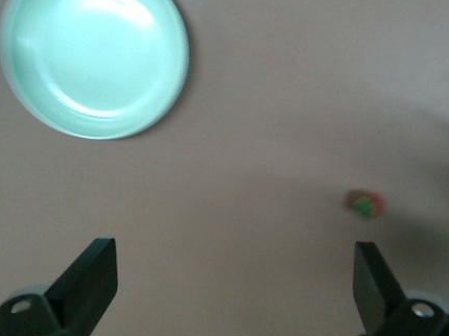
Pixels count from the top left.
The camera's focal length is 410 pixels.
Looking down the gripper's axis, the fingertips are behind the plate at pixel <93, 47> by 30.4 centimeters.
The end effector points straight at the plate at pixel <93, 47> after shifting 18.1 centimeters left and 10.8 centimeters up.
